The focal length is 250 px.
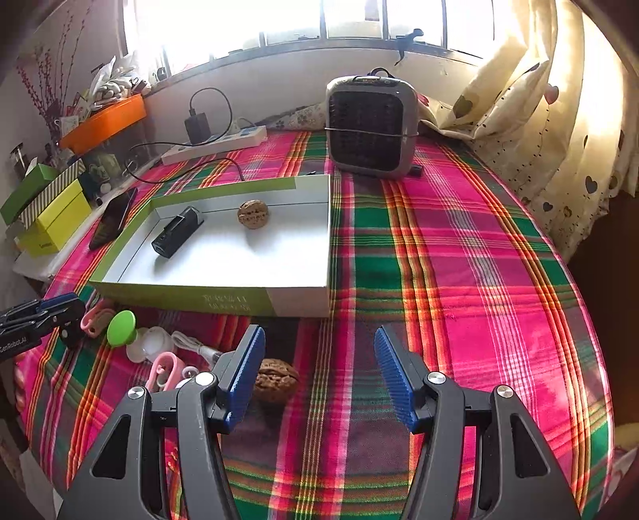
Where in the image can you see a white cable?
(196, 344)

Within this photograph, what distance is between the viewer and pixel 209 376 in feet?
0.25

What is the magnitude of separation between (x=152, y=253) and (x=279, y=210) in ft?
0.52

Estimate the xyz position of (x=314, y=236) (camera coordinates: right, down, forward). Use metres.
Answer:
(-0.003, -0.030, 0.228)

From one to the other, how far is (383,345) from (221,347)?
0.383 feet

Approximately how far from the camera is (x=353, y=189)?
285 mm

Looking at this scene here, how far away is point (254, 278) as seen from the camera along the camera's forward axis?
200mm

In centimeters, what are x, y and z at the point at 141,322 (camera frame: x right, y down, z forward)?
(-15.9, 4.9, 17.8)

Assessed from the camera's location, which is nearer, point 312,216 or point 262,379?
point 262,379

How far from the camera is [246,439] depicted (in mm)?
116

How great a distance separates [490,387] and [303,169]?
1.112 feet

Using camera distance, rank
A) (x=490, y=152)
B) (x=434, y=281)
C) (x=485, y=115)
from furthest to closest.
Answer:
(x=490, y=152) > (x=485, y=115) > (x=434, y=281)

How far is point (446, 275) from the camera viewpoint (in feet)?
0.61

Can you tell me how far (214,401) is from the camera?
0.224 ft

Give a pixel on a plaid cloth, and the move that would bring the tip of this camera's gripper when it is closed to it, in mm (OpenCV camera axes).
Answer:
(459, 248), offset (134, -55, 76)

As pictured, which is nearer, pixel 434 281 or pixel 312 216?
pixel 434 281

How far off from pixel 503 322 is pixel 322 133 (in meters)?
0.47

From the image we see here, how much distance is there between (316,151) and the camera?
1.271 feet

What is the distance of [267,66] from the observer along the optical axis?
41.2cm
